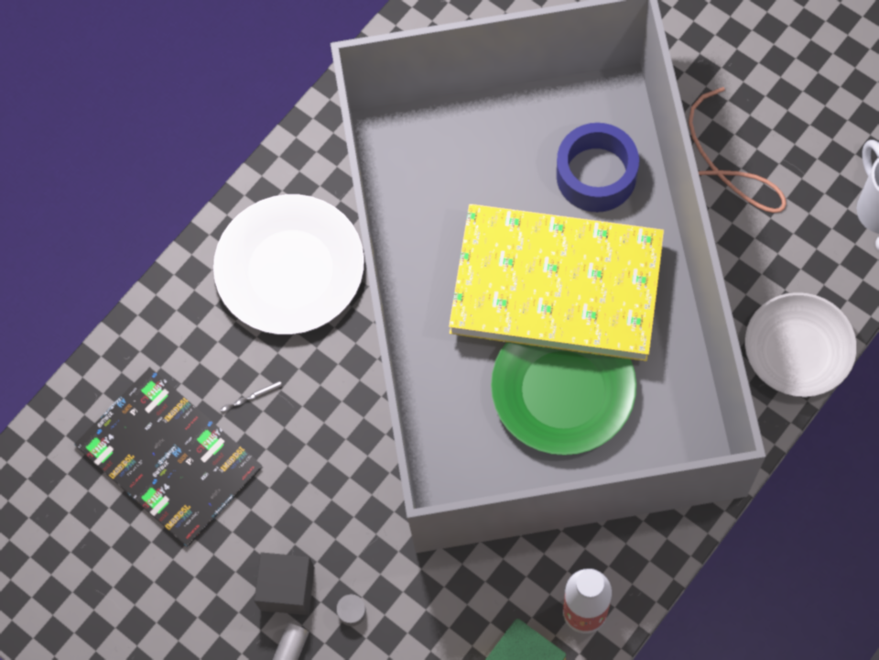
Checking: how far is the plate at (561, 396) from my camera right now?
2.15m.
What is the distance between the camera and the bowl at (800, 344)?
2.16m.
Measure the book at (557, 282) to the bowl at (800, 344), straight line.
0.31m.
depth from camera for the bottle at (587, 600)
1.93m.
